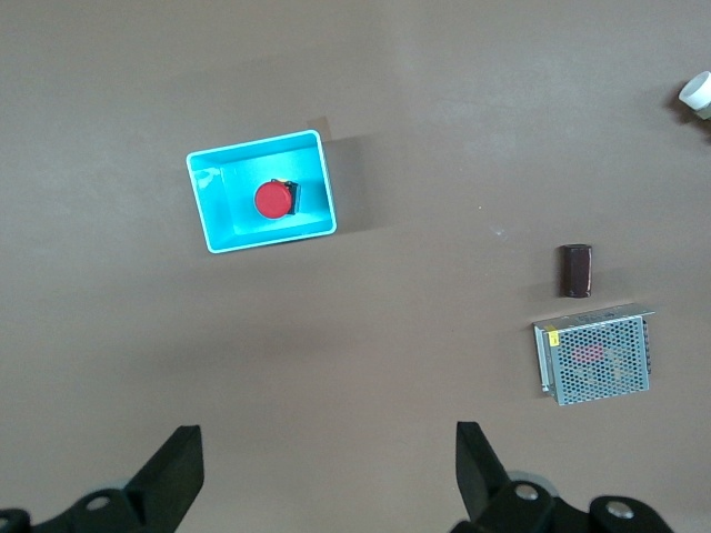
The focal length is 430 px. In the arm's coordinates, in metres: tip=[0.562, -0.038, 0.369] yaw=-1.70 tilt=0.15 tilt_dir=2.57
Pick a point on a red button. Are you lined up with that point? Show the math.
Red button: at (272, 199)
Spot straight below the gripper: (369, 254)
Gap right in the image ≈ -0.096 m
Gap up in the image ≈ 0.074 m
Image right, in the arm's axes = (cos(yaw), sin(yaw)) = (cos(-1.70), sin(-1.70)) = (-0.129, -0.992)
Image up, in the arm's axes = (-sin(yaw), cos(yaw)) = (0.992, -0.129)
Move = gap right * image right + gap up * image up = -0.096 * (-0.129, -0.992) + 0.074 * (0.992, -0.129) = (0.086, 0.086) m
Goal = tip + move = (0.562, -0.038) + (0.086, 0.086) = (0.648, 0.048) m
Distance to move = sqrt(0.086^2 + 0.086^2) = 0.122 m
Lined up (within 0.02 m)? 0.122 >= 0.02, so no
